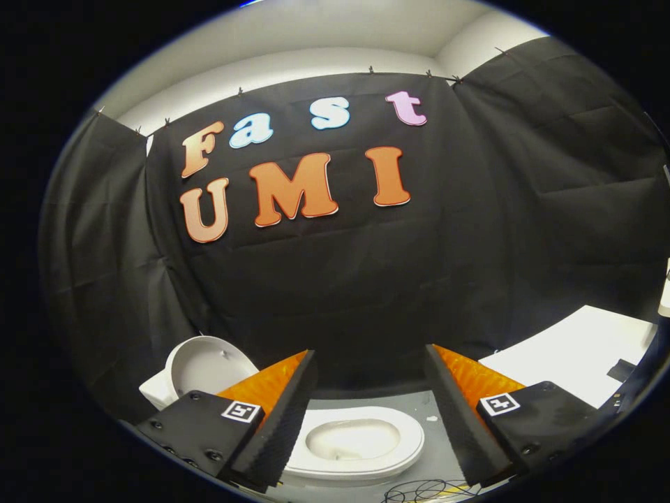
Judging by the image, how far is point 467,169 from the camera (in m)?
1.004

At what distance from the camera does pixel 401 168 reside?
1036 millimetres

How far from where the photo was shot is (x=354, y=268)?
3.385 feet

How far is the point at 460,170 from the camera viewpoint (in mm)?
1012

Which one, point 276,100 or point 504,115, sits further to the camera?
point 276,100

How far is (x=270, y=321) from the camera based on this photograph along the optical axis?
3.586ft

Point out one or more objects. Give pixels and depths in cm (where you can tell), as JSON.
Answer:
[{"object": "white flat board", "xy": [572, 352]}, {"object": "round white lid", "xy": [213, 365], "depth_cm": 49.3}, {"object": "white tank", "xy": [157, 392]}]

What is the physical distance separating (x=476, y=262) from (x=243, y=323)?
1279 mm

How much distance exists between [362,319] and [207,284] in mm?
849

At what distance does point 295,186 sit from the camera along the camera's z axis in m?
1.025

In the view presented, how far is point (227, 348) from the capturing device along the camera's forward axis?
57.7 centimetres

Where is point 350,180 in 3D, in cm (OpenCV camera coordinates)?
(6.6, -38.4, 103.2)

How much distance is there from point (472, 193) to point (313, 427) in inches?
53.35

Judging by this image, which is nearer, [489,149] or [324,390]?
[489,149]

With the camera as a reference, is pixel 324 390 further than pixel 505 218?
Yes

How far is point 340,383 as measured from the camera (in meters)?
1.092

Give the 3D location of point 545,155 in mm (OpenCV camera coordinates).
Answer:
(1012, -585, 664)

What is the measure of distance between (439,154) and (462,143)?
0.184m
